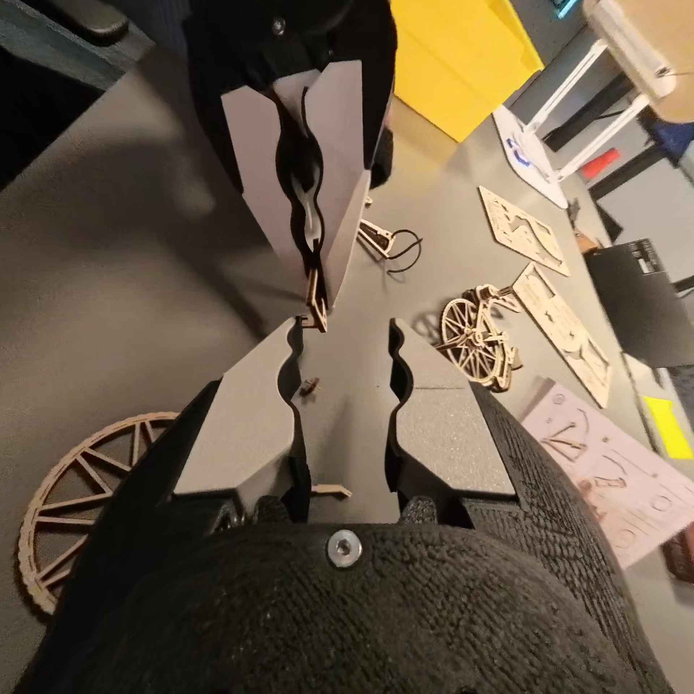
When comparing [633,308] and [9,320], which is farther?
[633,308]

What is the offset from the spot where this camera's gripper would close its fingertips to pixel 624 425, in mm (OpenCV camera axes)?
(313, 102, 175)

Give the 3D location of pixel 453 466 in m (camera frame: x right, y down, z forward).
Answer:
(0.025, 0.028, 0.068)

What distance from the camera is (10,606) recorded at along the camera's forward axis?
0.275 ft

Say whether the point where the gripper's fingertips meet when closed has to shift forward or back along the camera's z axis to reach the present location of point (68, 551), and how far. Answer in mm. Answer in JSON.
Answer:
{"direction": "back", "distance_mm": 63}

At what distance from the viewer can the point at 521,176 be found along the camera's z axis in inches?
18.39

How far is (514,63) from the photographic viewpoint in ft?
1.01

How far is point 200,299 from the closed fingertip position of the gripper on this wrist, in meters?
0.07

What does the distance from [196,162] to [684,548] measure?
1.631 ft

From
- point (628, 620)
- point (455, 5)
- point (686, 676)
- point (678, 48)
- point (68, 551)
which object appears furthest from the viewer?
point (678, 48)

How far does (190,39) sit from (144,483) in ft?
0.58

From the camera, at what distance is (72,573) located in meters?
0.05

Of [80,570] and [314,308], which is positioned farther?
[314,308]

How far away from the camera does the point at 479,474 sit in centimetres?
6.6

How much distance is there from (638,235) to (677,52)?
4.14 metres

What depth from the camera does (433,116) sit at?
36.4 cm

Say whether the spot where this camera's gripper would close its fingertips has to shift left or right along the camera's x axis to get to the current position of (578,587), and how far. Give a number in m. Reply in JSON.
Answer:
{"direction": "right", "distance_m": 0.039}

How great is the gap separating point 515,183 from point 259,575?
570 millimetres

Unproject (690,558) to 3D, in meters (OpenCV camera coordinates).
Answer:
(0.303, 0.187, 0.257)

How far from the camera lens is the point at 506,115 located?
556 millimetres

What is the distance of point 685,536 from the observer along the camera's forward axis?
264 millimetres

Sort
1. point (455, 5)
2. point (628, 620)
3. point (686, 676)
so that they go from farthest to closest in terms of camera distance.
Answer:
point (455, 5) → point (686, 676) → point (628, 620)

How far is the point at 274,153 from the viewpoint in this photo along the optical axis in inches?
5.14

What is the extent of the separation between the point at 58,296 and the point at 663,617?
17.93 inches

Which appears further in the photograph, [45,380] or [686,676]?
[686,676]

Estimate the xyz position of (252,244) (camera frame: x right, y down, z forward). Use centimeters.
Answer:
(-5.6, -6.0, 17.1)

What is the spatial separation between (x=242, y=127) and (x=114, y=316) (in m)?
0.10
